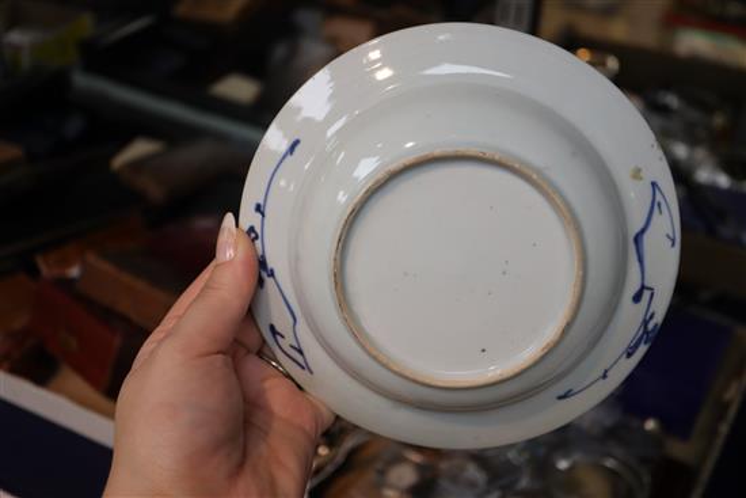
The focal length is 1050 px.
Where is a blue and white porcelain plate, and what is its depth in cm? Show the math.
Location: (460, 236)
Endpoints: (244, 200), (676, 273)
Size in pixels = sqrt((676 - 244)^2 + (273 - 200)^2) = 438 px
Actual size: about 21.3 cm
Depth = focal length * actual size / size in pixels = 1050 * 21.3 / 438 = 51.1 cm
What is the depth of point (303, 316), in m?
0.54
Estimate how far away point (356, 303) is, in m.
0.51
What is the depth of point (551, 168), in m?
0.50
